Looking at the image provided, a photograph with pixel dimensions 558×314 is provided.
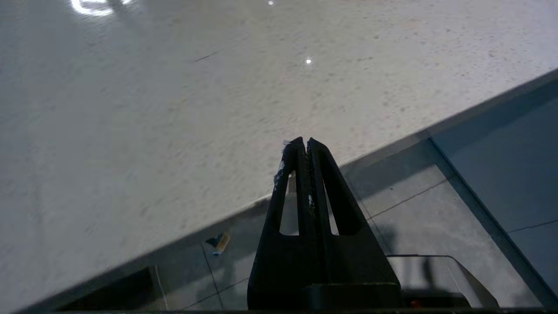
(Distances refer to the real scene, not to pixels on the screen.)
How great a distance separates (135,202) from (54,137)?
94 millimetres

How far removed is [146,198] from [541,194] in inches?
39.67

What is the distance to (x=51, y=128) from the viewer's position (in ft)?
0.759

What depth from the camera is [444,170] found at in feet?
3.717

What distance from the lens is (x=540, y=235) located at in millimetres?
837

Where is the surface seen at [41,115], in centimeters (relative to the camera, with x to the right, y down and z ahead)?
(-20.0, -3.5, 23.7)

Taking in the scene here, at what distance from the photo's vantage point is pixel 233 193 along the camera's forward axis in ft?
0.686

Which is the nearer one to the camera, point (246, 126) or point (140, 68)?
point (246, 126)

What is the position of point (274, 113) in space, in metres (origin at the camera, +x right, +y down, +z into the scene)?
(-0.005, -0.038, 0.240)

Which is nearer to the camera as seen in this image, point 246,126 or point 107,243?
point 107,243

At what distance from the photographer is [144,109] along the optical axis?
0.787ft

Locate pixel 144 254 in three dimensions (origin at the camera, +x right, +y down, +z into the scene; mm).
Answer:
(-91, 65, 191)

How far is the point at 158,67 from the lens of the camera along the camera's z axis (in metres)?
0.259

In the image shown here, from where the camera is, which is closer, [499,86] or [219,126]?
[219,126]

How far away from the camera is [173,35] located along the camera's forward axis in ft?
0.908

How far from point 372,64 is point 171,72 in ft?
0.601

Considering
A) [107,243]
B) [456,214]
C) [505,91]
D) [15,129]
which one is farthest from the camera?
[456,214]

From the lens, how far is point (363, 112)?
0.791 ft

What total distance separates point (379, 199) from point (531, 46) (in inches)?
33.51

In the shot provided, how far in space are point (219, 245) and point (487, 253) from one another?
0.940 metres

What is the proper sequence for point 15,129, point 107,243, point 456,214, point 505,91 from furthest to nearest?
point 456,214 > point 505,91 > point 15,129 > point 107,243

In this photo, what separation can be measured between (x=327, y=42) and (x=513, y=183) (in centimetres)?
89.3

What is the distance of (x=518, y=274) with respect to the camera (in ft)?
3.188
